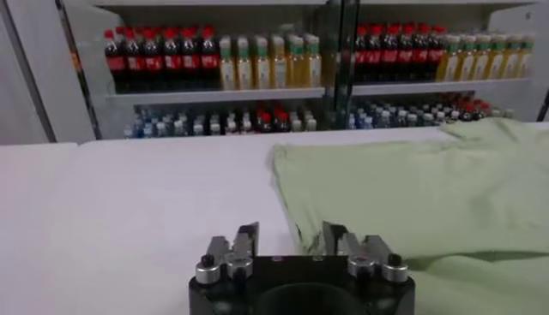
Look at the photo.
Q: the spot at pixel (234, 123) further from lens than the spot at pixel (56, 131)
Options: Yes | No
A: No
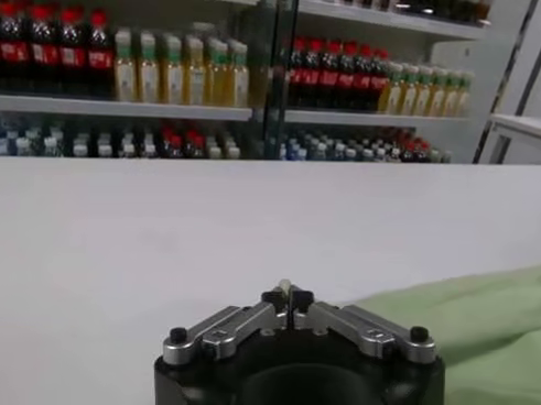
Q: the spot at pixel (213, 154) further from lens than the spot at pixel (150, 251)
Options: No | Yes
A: Yes
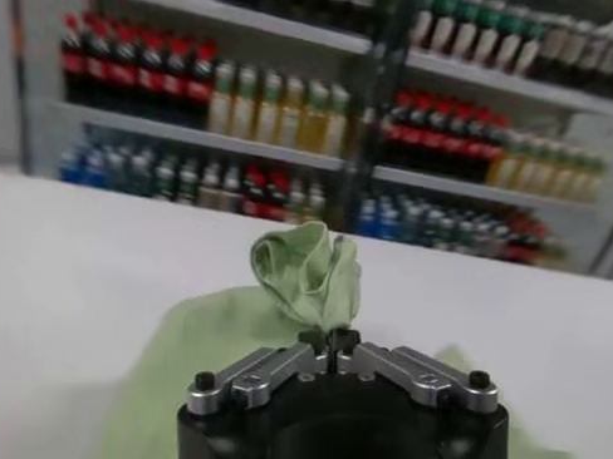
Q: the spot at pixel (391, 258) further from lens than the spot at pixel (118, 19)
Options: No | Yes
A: No
